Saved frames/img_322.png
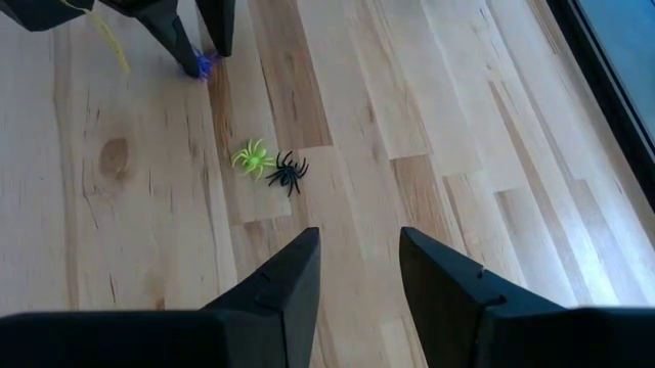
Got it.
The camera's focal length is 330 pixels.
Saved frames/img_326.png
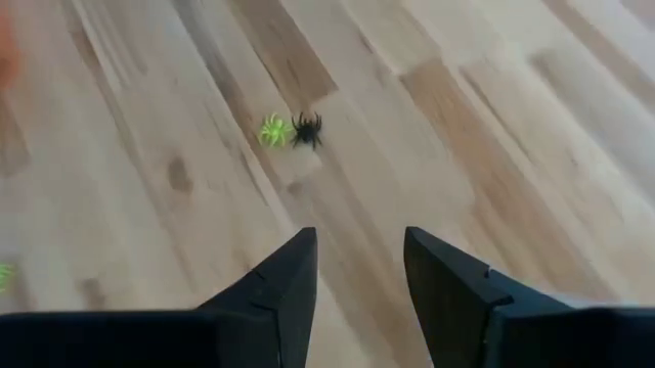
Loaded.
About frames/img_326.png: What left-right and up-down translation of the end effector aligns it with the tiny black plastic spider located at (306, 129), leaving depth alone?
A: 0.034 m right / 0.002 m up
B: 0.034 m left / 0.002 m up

B

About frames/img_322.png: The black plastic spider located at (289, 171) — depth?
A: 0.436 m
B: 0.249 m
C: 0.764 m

B

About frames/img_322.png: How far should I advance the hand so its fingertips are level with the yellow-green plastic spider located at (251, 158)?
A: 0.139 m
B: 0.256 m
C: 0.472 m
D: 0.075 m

A

